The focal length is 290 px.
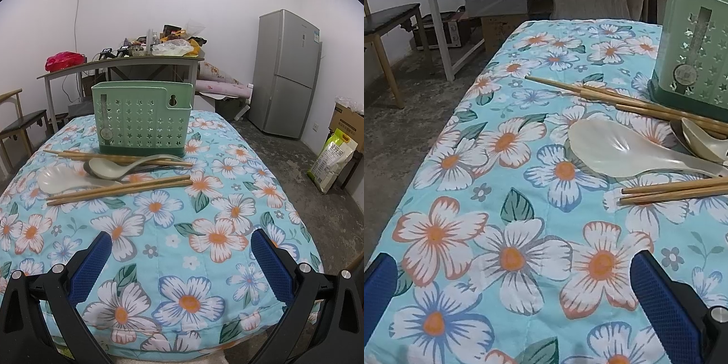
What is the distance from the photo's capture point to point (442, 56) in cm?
126.0

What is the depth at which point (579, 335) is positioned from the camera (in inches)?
6.19

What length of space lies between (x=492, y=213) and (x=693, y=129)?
8.00 inches

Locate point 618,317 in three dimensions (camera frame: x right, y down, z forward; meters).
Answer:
(0.046, 0.084, 0.164)

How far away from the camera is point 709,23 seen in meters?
0.217

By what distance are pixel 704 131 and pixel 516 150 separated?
19.4 cm

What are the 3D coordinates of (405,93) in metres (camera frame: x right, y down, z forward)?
(-0.705, -0.454, 1.315)

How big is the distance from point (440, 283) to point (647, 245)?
0.145 metres

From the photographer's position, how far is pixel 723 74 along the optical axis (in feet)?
0.834

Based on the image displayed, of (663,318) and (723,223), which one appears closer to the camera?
(663,318)

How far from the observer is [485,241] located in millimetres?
199

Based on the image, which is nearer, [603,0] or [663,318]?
[663,318]

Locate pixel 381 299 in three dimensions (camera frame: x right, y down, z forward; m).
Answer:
(-0.059, 0.043, 0.088)

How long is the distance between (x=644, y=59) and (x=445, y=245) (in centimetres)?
35.4

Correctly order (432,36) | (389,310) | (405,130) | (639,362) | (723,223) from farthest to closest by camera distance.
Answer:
(432,36) > (405,130) > (723,223) > (389,310) > (639,362)

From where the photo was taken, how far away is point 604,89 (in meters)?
0.308

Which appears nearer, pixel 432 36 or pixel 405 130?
pixel 405 130

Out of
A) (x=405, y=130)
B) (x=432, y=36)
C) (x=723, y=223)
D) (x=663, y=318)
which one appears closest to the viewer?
(x=663, y=318)

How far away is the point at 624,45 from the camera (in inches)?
15.52

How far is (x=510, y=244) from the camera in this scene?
0.197m

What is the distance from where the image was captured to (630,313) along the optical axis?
16.5cm

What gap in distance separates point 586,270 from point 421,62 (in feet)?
5.819

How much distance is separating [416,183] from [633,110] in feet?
0.741
